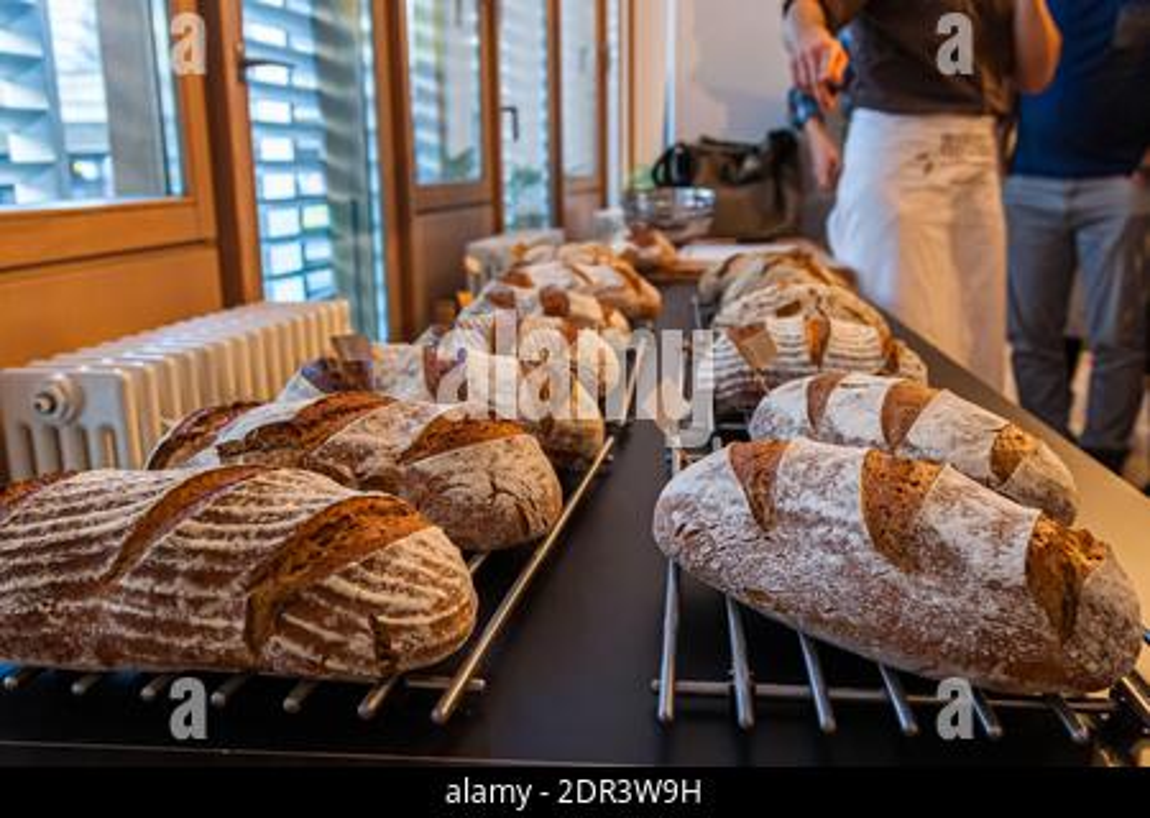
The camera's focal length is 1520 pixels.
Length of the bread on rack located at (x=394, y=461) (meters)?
close to 0.30 meters

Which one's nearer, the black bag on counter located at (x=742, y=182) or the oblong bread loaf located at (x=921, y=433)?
Looks like the oblong bread loaf.

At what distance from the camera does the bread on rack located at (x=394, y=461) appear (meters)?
Somewhere near 1.19 meters.

